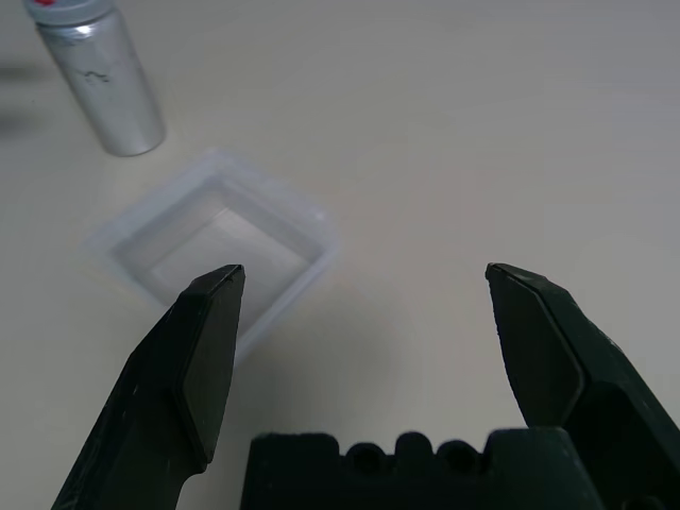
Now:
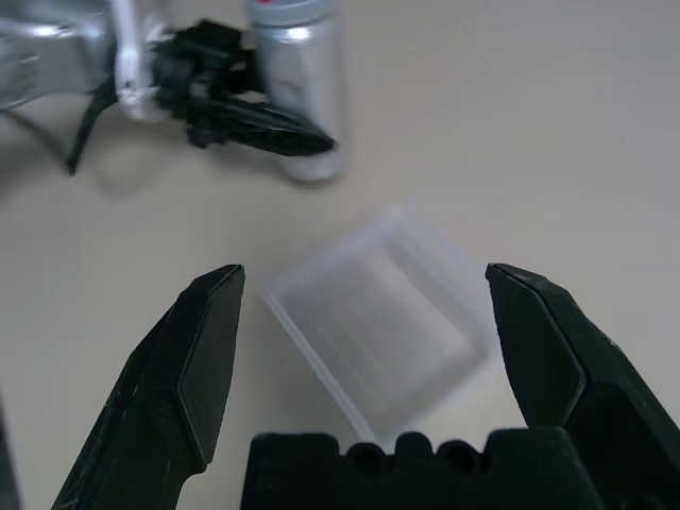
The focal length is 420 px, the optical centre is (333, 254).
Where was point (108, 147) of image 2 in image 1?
out of view
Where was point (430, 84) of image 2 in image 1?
[245, 68]
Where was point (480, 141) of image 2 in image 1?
[293, 106]
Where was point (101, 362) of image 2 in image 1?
out of view
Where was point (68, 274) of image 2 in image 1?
out of view
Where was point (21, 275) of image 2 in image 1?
out of view
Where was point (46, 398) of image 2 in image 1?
out of view
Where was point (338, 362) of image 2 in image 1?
hidden
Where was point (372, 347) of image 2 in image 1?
hidden
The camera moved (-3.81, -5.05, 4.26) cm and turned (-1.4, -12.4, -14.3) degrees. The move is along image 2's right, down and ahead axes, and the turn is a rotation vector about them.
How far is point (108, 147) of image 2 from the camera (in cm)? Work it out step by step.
Match in image 1: out of view, so can't triangulate
Depth ≈ 37.3 cm
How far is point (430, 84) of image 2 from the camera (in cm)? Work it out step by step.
Match in image 1: (245, 68)
Lens distortion: small
Without the rotation = (245, 68) rotated by (1.4, 12.4, 14.3) degrees = (385, 53)
Disparity in x = 385 - 430 = -45 px
Pixels from centre = 385 - 333 = 52 px
Depth = (focal length · move right - pixels from centre · move ahead) / disparity = (420 · (-3.81) - 52 · 4.26) / (-45) = (-1600.2 - 221.52) / (-45) = -1821.72 / (-45) = 40.5 cm
